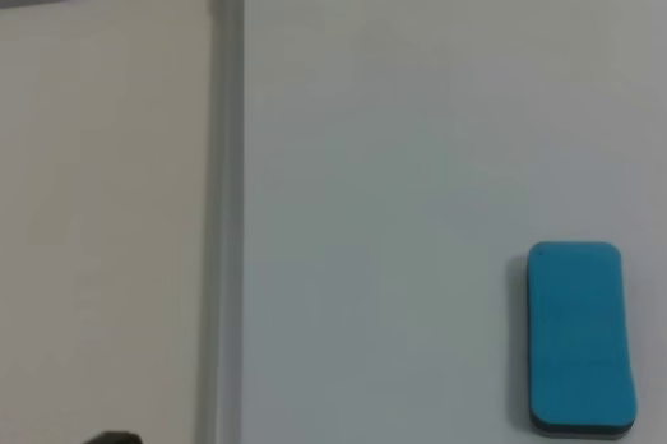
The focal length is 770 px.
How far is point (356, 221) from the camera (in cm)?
46.5
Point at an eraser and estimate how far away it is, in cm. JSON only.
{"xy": [580, 377], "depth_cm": 38.4}
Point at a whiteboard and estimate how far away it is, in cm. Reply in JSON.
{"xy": [427, 139], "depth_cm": 48.2}
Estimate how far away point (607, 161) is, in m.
0.46
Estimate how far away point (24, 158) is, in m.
0.52
